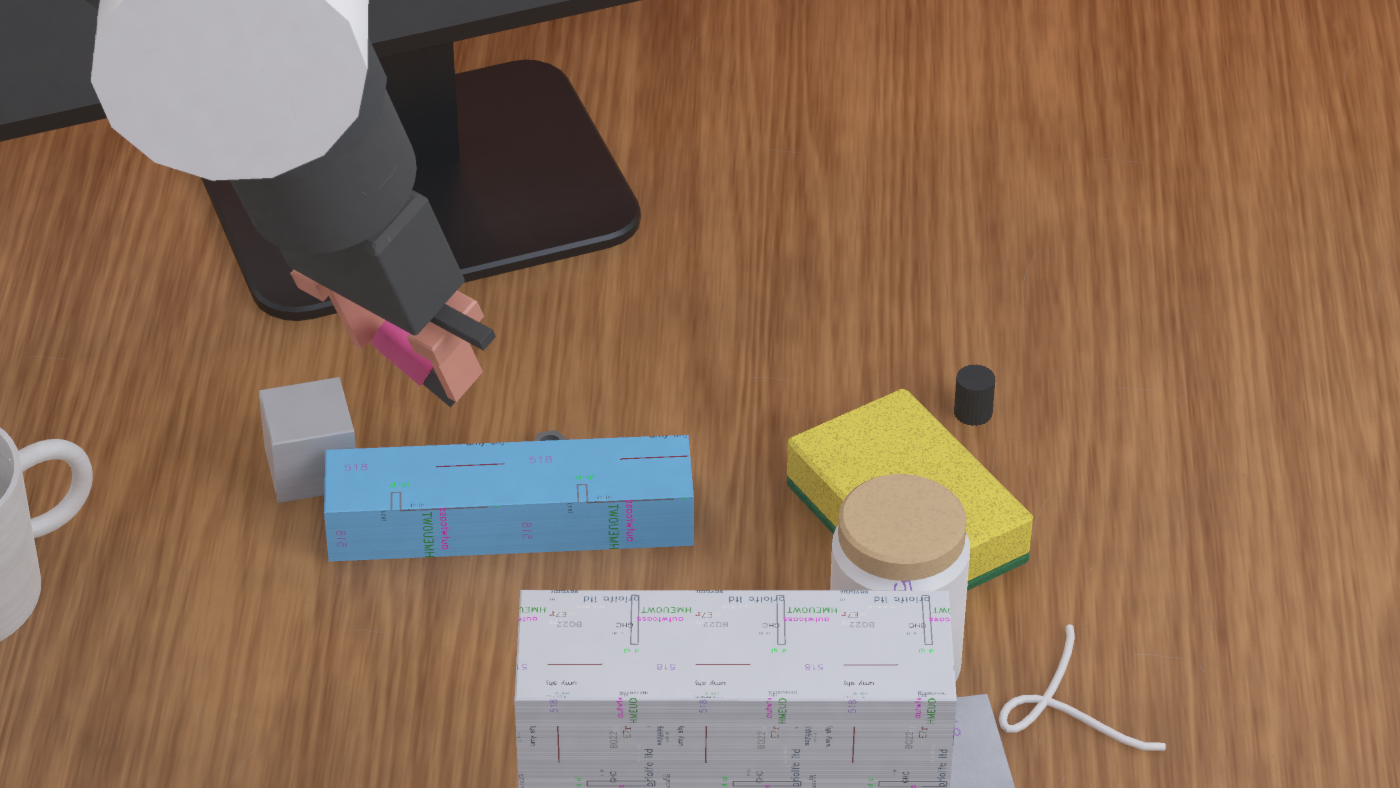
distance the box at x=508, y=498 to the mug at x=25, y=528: 0.23 m.
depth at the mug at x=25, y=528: 1.71 m.
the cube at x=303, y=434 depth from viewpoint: 1.78 m.
